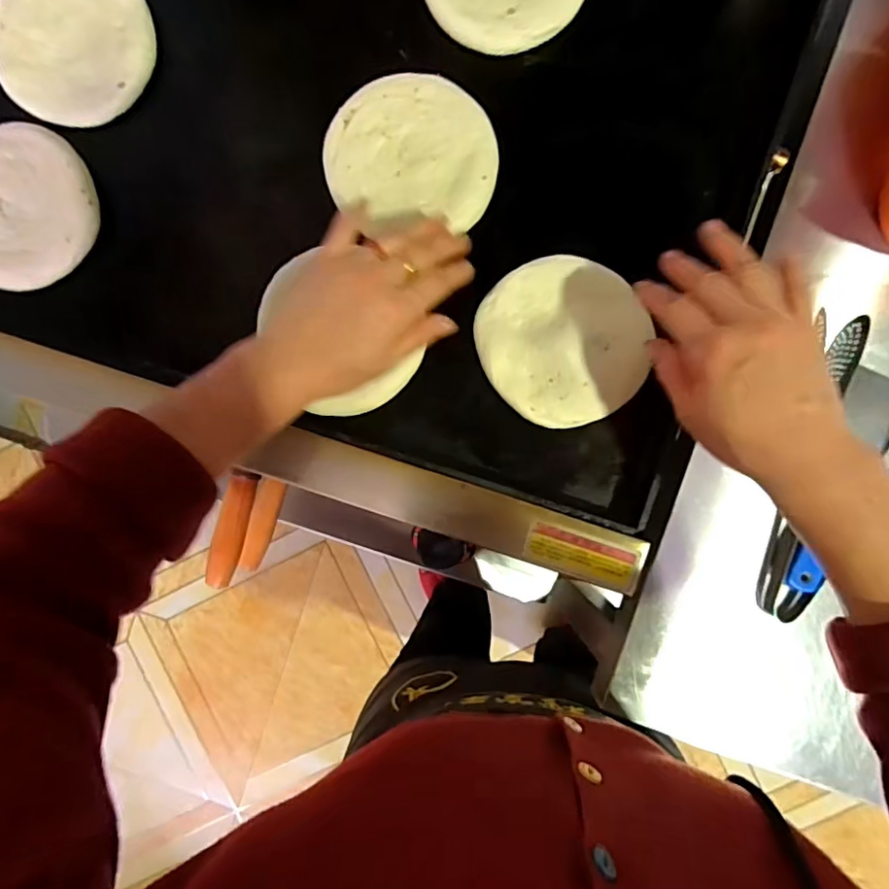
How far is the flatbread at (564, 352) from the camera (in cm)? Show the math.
Opposite edges: (473, 336), (655, 336)
Physical size ≈ 13.7 cm
Size in the image = 655 − 473 = 182 px
Focal length ≈ 560 px
Depth = focal length × physical size / size in the image = 560 × 13.7 / 182 = 42.2 cm
